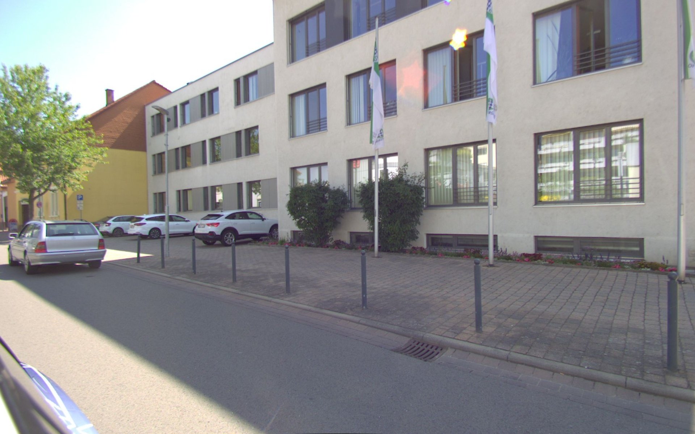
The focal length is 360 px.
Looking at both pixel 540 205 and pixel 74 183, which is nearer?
pixel 540 205

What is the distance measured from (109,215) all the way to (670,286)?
3451 centimetres

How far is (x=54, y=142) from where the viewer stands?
2453 cm

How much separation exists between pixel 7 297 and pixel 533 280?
1011cm

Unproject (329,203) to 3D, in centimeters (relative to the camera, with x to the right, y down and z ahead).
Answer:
(-52, -49, 1480)

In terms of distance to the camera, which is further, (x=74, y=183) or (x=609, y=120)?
(x=74, y=183)

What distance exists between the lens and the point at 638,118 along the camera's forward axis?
868cm

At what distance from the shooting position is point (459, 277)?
25.0 feet

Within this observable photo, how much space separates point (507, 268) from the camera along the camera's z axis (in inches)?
325

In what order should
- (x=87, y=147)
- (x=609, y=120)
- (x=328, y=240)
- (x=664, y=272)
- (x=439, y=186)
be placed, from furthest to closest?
(x=87, y=147) → (x=328, y=240) → (x=439, y=186) → (x=609, y=120) → (x=664, y=272)

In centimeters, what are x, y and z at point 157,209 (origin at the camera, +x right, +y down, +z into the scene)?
(-1595, -54, 3114)

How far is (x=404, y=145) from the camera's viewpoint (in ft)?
41.1

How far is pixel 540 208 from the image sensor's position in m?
9.90

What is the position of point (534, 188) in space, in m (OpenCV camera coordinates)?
(5.32, -0.74, 9.99)

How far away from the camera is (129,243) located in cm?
2019

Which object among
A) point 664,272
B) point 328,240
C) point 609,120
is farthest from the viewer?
point 328,240

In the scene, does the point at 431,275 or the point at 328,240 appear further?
the point at 328,240

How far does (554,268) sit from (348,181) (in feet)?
26.6

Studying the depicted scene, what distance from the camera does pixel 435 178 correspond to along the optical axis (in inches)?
492

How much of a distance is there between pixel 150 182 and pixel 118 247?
16.0 metres

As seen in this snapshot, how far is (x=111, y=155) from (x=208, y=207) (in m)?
11.0

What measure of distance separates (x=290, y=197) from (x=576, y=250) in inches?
358

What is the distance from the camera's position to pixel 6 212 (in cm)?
4137
